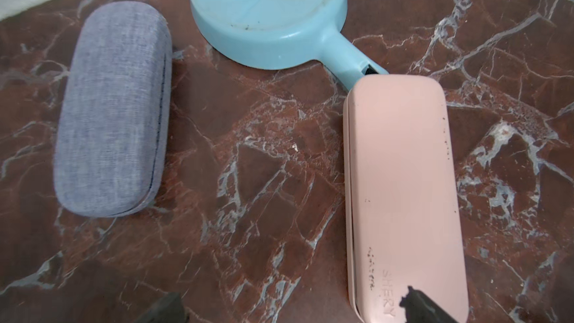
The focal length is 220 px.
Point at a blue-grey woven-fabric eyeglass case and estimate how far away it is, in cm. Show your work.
Position in the image: (115, 107)
Edge pixels: (102, 216), (127, 1)
Apparent size = sqrt((127 - 102)**2 + (216 - 1)**2) = 216 px
True size ~ 15.6 cm
Distance from the camera = focal length * true size / apparent size = 220 * 15.6 / 216 = 15.9 cm
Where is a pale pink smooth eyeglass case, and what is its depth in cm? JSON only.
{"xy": [401, 198], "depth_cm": 14.7}
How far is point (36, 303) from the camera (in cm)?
15.5
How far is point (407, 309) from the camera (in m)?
0.09
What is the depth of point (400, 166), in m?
0.15
